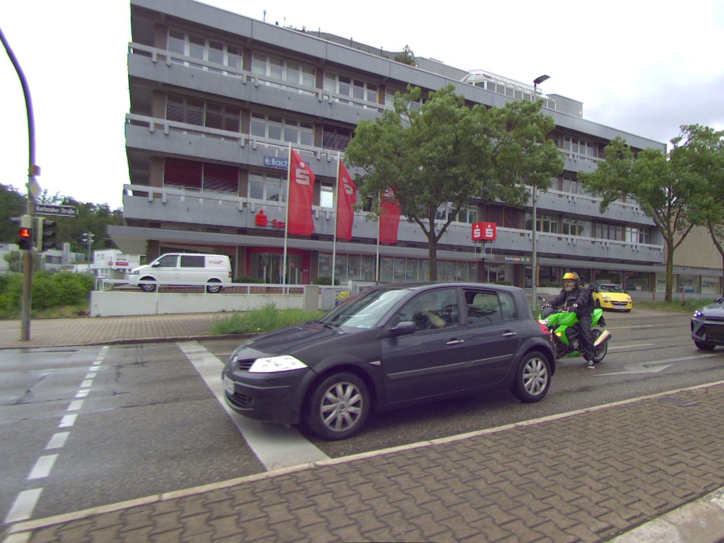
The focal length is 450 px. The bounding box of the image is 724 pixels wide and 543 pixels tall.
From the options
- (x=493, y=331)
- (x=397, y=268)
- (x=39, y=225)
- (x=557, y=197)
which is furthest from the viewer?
(x=557, y=197)

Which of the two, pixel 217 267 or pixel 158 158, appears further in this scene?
pixel 158 158

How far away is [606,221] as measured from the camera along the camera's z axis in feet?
150

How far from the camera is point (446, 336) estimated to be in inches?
186

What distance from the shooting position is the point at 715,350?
29.7ft

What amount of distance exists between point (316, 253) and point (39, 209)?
20.3 m

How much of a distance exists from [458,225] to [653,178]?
15.0 m

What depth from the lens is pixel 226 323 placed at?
13.2 metres

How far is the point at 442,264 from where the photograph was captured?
122 feet

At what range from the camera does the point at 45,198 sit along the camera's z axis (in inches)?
479

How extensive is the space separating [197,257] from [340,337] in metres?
20.9

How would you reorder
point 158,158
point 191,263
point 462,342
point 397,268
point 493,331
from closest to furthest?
point 462,342
point 493,331
point 191,263
point 158,158
point 397,268

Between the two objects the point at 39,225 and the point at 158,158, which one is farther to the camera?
the point at 158,158

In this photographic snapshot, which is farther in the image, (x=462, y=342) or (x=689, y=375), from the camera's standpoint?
(x=689, y=375)

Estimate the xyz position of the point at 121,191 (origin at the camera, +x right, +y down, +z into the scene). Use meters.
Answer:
(-13.83, -4.45, 26.77)

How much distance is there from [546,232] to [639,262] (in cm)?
1210

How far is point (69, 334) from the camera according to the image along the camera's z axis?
1202 centimetres

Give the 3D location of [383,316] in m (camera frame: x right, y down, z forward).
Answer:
(0.22, 0.43, 4.43)

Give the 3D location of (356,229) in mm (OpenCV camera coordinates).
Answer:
(-349, -2879, 31855)

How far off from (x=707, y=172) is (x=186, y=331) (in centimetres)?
2850

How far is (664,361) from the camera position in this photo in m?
7.68

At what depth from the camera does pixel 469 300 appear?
6.75 meters

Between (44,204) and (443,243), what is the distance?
2881 centimetres
